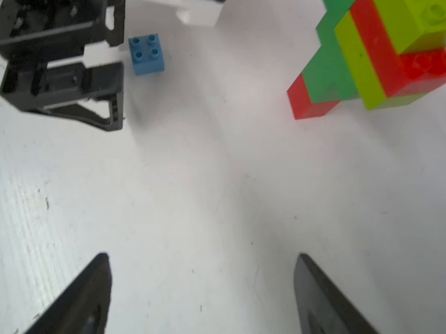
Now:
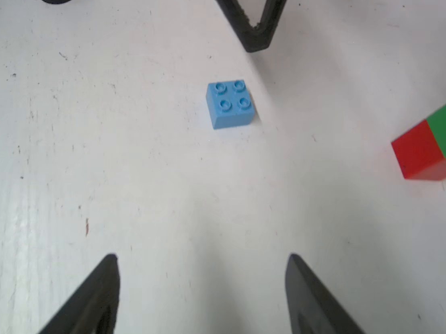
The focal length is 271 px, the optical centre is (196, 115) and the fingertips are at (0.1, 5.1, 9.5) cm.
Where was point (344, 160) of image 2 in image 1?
[248, 113]
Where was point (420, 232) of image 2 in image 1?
[303, 158]
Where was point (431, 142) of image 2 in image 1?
[304, 91]
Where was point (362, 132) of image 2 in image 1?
[264, 86]
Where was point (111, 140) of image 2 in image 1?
[55, 132]
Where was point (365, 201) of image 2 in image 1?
[263, 142]
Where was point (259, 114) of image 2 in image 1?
[172, 69]
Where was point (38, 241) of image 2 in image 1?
[11, 221]
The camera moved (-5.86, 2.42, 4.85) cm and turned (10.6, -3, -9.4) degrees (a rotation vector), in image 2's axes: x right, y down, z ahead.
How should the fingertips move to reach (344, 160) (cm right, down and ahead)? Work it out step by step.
Same point in image 1: (248, 113)
Lens distortion: small
With the camera's turn undone = (248, 113) rotated by (-10.6, 3, 9.4) degrees = (259, 174)
Parallax in x = 259 − 344 = -85 px
Pixels from centre = 259 − 196 = 63 px
Depth = (focal length × move right − pixels from centre × move ahead) / parallax = (271 × (-5.86) − 63 × 4.85) / (-85) = (-1588.06 − 305.55) / (-85) = -1893.61 / (-85) = 22.3 cm
Right of the camera ≈ 12.1 cm
Down from the camera ≈ 3.5 cm
From the fingertips = (right, down, depth) − fingertips = (12.1, 3.5, 22.3) − (0.1, 5.1, 9.5) = (12.0, -1.6, 12.8) cm
Would closing now pinch that exact spot? no
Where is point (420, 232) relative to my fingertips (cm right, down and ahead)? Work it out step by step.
Same point in image 1: (303, 158)
Lens distortion: small
With the camera's turn undone = (303, 158) rotated by (-10.6, 3, 9.4) degrees = (313, 233)
Parallax in x = 313 − 420 = -107 px
Pixels from centre = 313 − 196 = 117 px
Depth = (focal length × move right − pixels from centre × move ahead) / parallax = (271 × (-5.86) − 117 × 4.85) / (-107) = (-1588.06 − 567.45) / (-107) = -2155.51 / (-107) = 20.1 cm
Right of the camera ≈ 16.6 cm
Down from the camera ≈ 8.1 cm
From the fingertips = (right, down, depth) − fingertips = (16.6, 8.1, 20.1) − (0.1, 5.1, 9.5) = (16.5, 3.0, 10.6) cm
Would closing now pinch that exact spot? no
